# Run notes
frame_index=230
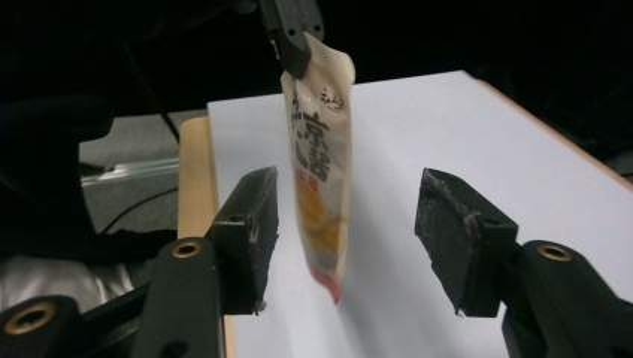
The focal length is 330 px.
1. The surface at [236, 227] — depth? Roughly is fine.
71 millimetres
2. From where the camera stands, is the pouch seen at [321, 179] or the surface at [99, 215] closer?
the pouch seen at [321, 179]
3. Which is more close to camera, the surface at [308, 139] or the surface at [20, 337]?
the surface at [20, 337]
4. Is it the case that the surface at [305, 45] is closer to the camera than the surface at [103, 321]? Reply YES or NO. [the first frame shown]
NO
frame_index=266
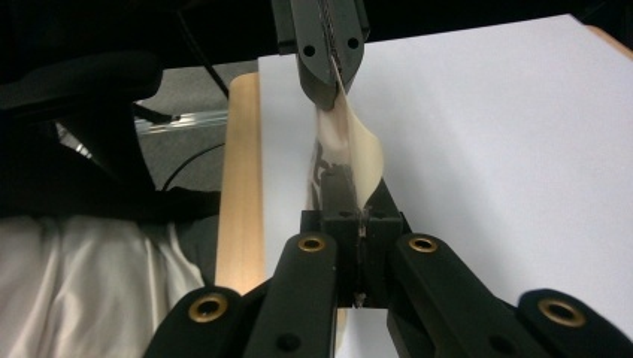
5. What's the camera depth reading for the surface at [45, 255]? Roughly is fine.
278 millimetres
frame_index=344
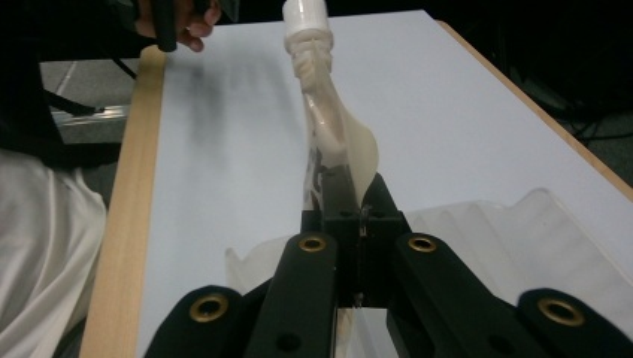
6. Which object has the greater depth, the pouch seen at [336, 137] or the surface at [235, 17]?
the surface at [235, 17]
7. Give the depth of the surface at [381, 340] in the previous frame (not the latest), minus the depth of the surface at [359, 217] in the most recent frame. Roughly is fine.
162 millimetres
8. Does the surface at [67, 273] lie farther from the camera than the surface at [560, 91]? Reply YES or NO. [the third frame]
NO
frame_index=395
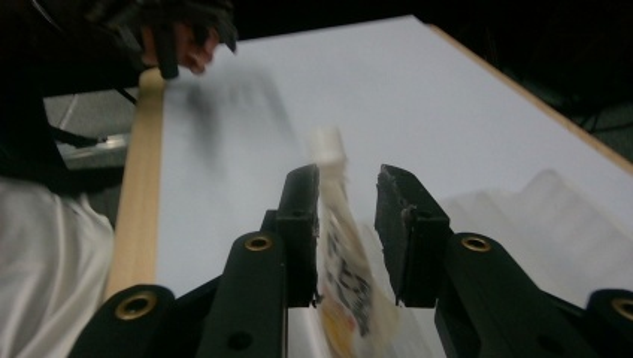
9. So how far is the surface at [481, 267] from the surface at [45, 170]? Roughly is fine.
515 millimetres
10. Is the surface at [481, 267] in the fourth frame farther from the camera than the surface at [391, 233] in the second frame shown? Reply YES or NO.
NO
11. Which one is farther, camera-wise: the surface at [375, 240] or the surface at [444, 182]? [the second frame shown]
the surface at [444, 182]
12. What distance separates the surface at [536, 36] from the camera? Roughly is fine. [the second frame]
484 millimetres
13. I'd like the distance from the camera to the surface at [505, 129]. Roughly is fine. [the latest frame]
411 millimetres
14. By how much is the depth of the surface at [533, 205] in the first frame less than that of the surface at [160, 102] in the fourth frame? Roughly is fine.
123 millimetres
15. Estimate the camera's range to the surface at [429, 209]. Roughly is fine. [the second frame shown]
316 millimetres
